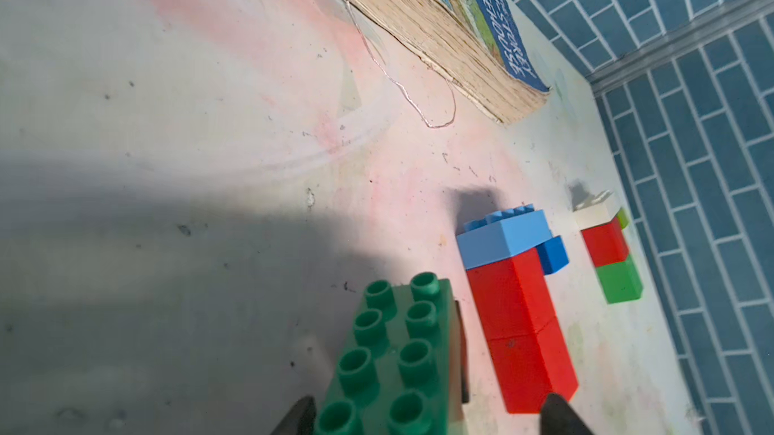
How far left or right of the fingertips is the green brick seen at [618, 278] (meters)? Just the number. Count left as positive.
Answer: -0.190
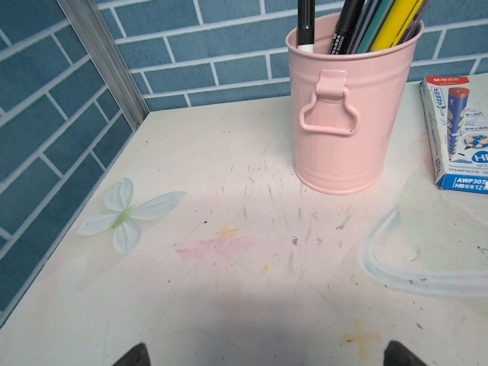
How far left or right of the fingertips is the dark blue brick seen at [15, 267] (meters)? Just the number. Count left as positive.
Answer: 0.289
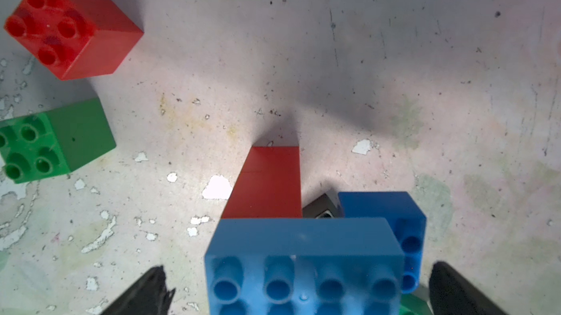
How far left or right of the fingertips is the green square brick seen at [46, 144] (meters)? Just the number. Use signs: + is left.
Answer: 0.129
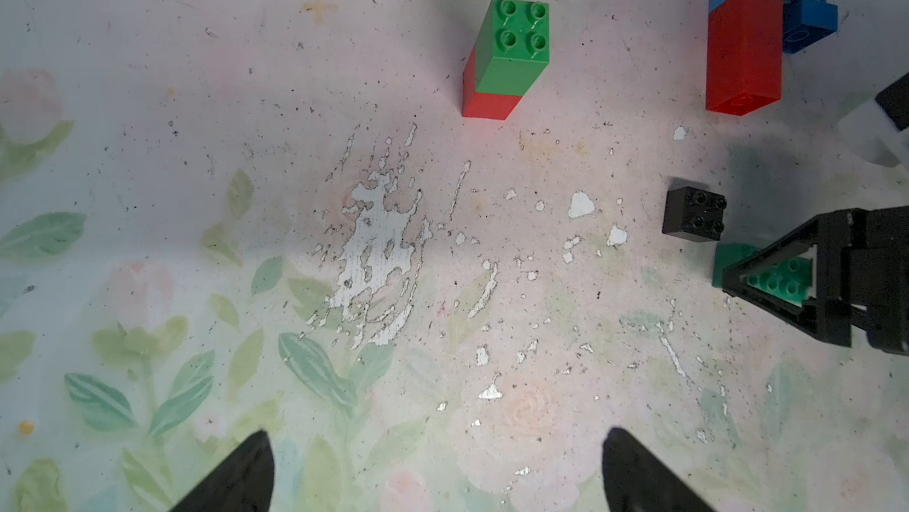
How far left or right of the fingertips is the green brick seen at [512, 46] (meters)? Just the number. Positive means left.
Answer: -0.039
